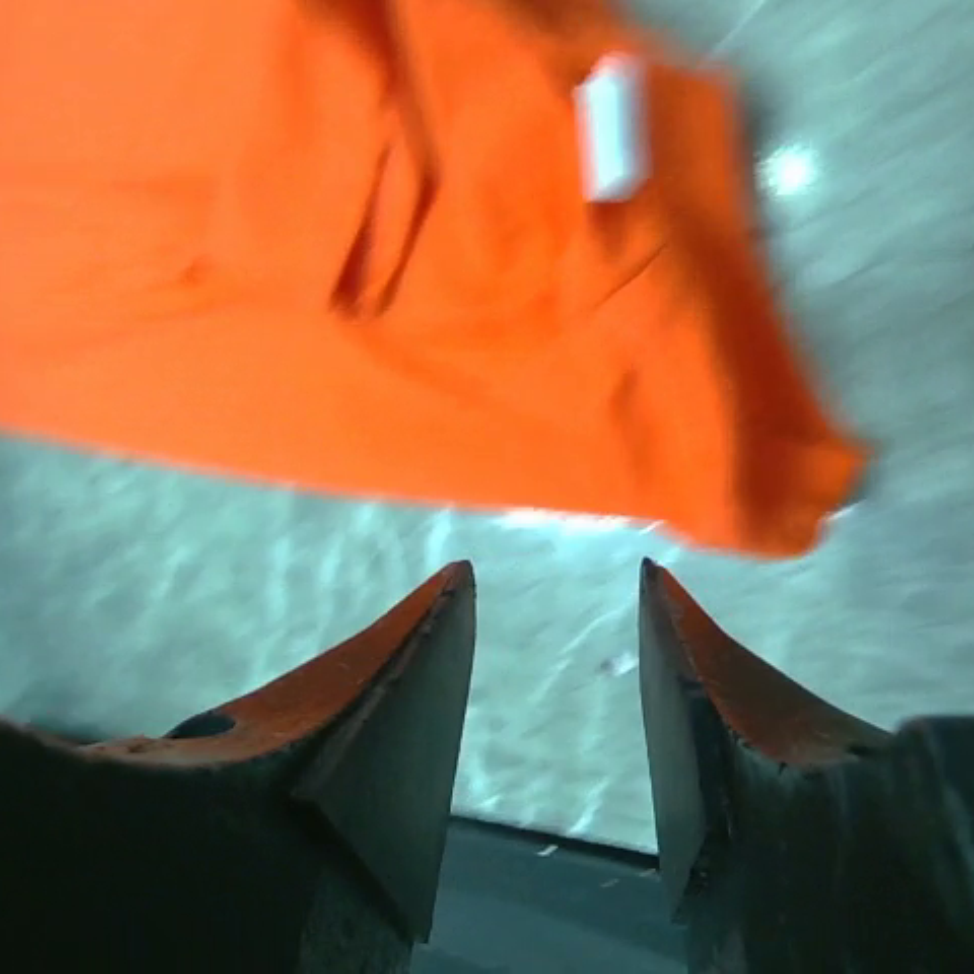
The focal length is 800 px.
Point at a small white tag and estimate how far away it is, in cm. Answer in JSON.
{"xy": [609, 112], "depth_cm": 18.3}
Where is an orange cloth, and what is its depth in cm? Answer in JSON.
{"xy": [285, 242], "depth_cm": 26.1}
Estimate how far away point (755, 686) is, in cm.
8.8
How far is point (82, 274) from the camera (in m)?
0.338
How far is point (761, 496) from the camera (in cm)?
20.6
